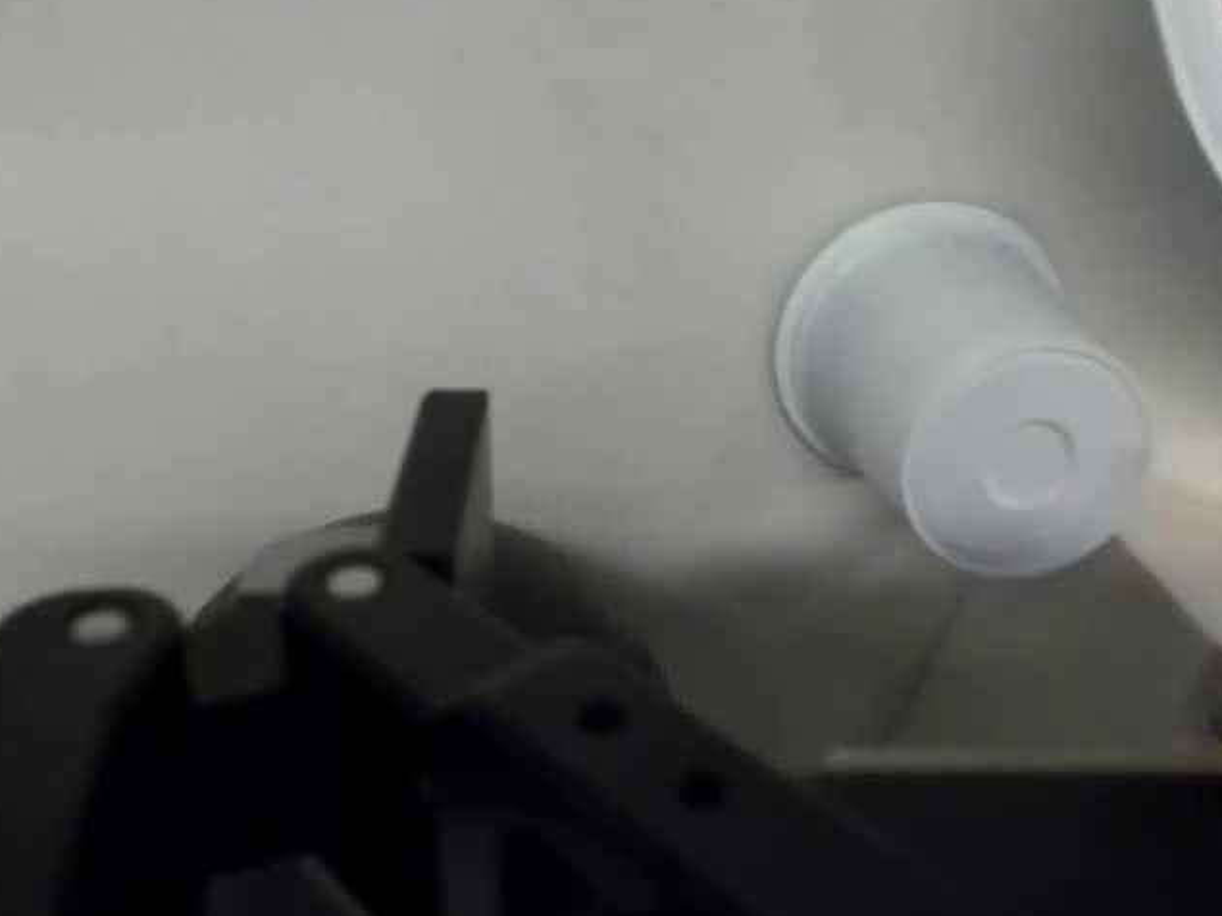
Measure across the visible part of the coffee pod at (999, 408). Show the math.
Real size ≈ 6.1 cm
Opposite edges: (815, 255), (1123, 512)
Size in the image = √((1123 - 815)² + (512 - 255)²) = 401 px
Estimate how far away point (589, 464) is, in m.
0.242
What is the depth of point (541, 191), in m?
0.222
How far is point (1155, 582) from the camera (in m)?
0.258
